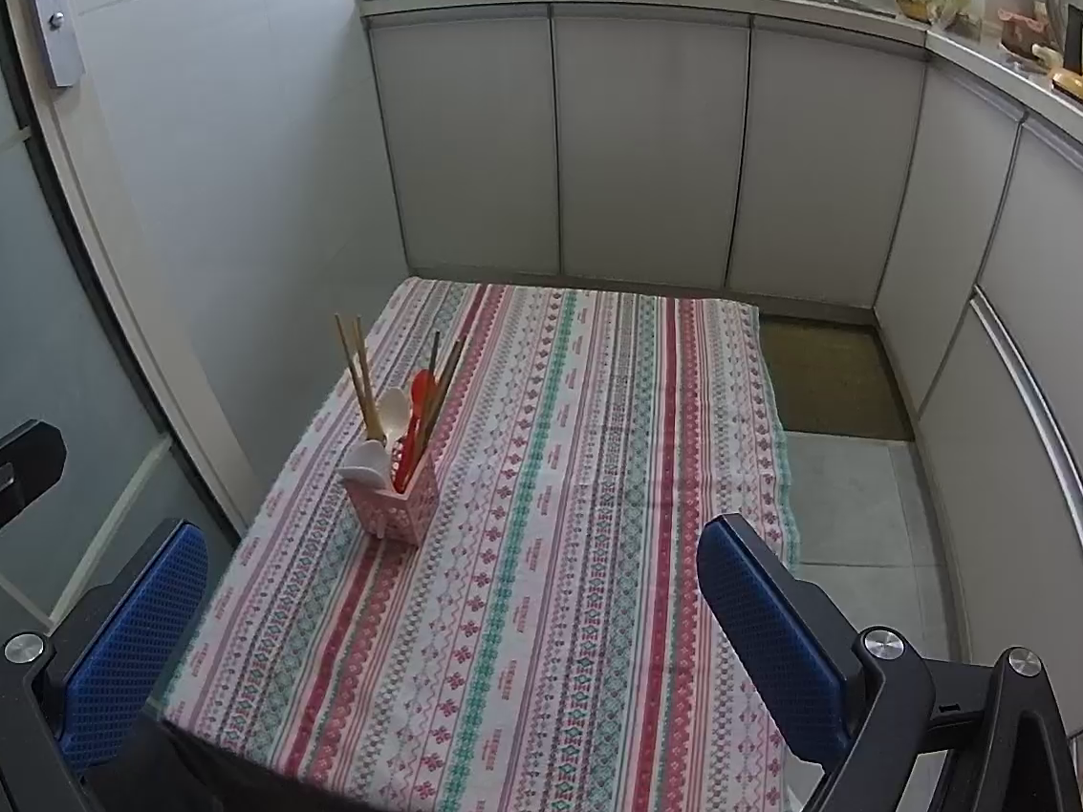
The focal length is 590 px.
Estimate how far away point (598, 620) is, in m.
0.532
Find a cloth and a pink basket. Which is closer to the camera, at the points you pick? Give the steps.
Cloth: at (528, 674), depth ~ 49.7 cm
Pink basket: at (390, 515), depth ~ 59.5 cm
Compare the depths: 49.7 < 59.5
Closer: cloth
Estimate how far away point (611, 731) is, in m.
0.441
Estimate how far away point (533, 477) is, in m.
0.683
